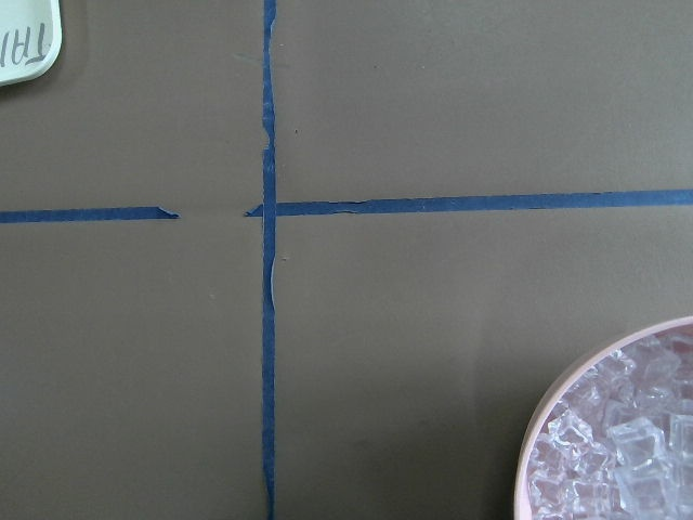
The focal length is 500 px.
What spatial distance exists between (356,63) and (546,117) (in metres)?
0.139

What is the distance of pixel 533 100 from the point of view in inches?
13.55

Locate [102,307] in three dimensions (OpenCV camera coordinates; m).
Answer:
(-0.197, 0.039, 0.402)

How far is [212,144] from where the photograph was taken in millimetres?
386

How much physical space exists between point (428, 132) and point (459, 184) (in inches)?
1.71

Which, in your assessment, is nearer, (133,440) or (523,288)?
(523,288)

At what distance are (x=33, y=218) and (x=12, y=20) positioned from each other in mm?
168

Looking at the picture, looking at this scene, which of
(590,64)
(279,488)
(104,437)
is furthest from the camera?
(104,437)

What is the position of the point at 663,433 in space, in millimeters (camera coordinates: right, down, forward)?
(177, 98, 279)

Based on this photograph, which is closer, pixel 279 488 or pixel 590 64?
pixel 590 64

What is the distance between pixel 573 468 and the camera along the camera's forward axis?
0.290 meters

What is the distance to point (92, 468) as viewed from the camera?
1.318 ft

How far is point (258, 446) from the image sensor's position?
37.8 centimetres

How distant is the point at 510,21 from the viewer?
34.7 centimetres

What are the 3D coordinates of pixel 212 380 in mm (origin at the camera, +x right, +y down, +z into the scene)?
(-104, 94, 385)

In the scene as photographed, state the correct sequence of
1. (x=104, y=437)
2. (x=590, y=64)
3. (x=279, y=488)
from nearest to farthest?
(x=590, y=64) < (x=279, y=488) < (x=104, y=437)

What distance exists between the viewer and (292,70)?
37.5 cm

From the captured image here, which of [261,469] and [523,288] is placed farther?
[261,469]

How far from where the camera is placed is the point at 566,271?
0.340 meters

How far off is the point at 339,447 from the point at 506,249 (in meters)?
0.187

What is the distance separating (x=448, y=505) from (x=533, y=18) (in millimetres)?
344

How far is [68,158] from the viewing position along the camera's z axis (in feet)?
1.338

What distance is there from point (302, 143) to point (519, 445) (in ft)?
0.866
